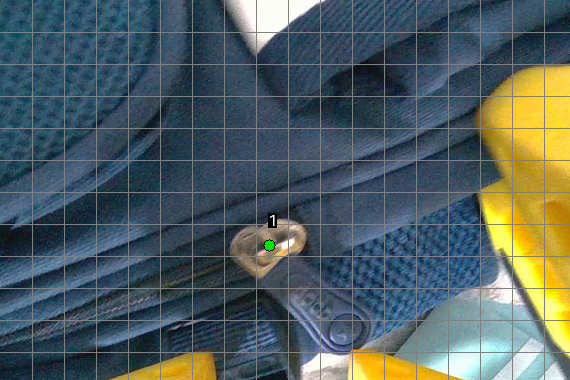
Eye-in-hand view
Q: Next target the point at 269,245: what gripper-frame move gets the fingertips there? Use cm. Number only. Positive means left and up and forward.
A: 0.2, 2.7, 1.3
